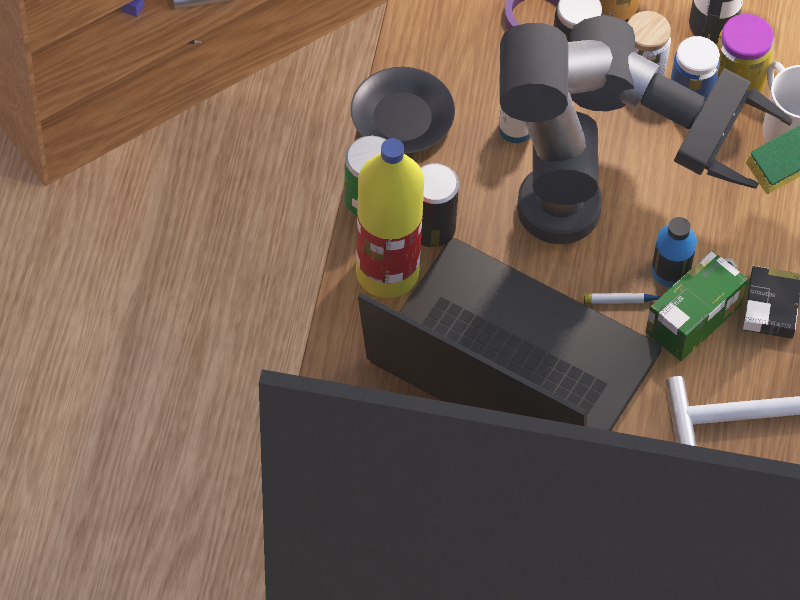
[request] Please determine how far apart the marker at (618, 298) and the box at (696, 305) are.
Options: 0.12 metres | 0.03 metres | 0.05 metres | 0.08 metres
[reply] 0.12 metres
[request] Which is farther out, the surface at (54, 401) or the marker at (618, 298)?
Options: the surface at (54, 401) | the marker at (618, 298)
[reply] the surface at (54, 401)
[request] From the camera, how far is the box at (696, 305)?
Options: 4.12 metres | 2.13 metres | 15.34 metres | 7.95 metres
[reply] 4.12 metres
[request] Estimate the distance between the camera and the bottle at (389, 222).
Options: 4.02 metres | 2.60 metres
[reply] 4.02 metres
[request] the depth at the surface at (427, 346)?
Options: 6.67 metres | 3.96 metres
[reply] 3.96 metres
[request] Estimate depth: the surface at (764, 498).
Options: 10.75 metres | 2.24 metres | 6.37 metres | 3.78 metres
[reply] 3.78 metres
